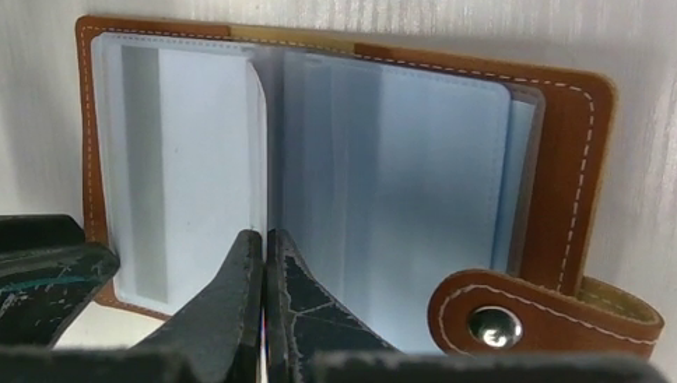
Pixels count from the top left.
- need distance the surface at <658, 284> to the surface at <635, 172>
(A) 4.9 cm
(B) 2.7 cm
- B
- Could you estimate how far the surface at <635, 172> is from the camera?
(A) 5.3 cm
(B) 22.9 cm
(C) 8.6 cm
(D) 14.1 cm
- D
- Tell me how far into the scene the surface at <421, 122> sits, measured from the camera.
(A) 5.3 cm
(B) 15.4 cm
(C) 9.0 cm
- B
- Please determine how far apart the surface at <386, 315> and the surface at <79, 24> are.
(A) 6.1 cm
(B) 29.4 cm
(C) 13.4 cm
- C
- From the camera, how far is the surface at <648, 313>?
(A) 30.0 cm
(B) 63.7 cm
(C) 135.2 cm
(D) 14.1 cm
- D
